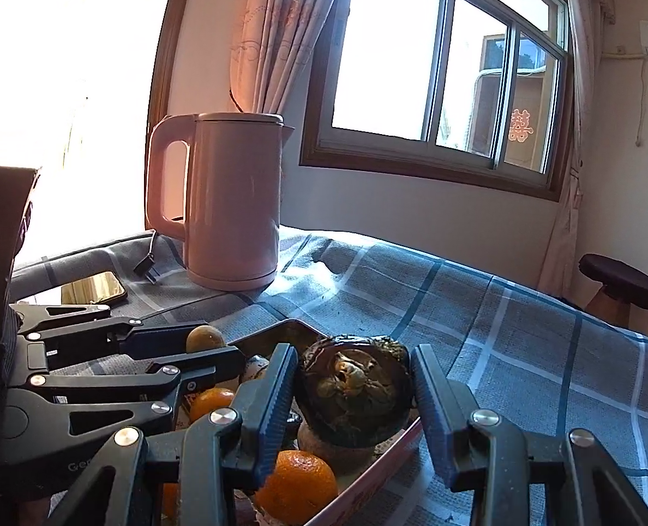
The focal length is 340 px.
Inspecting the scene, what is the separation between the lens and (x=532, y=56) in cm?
152.2

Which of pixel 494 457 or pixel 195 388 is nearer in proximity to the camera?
pixel 494 457

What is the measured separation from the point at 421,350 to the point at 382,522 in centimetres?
14.1

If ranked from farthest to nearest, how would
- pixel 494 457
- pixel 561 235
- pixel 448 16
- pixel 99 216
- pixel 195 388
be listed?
pixel 561 235, pixel 448 16, pixel 99 216, pixel 195 388, pixel 494 457

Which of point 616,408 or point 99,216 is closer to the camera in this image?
point 616,408

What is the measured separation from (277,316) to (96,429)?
0.294 m

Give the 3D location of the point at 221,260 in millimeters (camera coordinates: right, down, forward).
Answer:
(-135, -4, 425)

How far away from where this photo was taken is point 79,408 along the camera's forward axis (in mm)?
86

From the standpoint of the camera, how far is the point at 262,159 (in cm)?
40.4

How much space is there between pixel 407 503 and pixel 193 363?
6.36 inches

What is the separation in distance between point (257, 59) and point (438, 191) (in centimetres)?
98.9

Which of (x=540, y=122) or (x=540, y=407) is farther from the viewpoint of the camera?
(x=540, y=122)

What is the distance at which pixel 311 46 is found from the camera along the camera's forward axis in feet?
3.005

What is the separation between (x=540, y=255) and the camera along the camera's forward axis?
80.05 inches

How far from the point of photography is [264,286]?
45.4 centimetres

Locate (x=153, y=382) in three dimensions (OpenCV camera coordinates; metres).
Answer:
(-0.071, 0.049, 0.119)

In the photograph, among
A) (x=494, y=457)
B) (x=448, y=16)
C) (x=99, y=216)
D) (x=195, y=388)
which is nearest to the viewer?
(x=494, y=457)

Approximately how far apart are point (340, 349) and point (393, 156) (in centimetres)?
134.9

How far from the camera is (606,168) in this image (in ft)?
5.578

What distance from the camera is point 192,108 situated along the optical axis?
95.9 centimetres

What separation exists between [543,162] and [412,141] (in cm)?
118.5

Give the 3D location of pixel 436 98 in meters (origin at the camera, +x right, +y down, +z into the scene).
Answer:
(0.500, -0.759, 1.342)

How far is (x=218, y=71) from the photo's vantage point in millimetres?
936
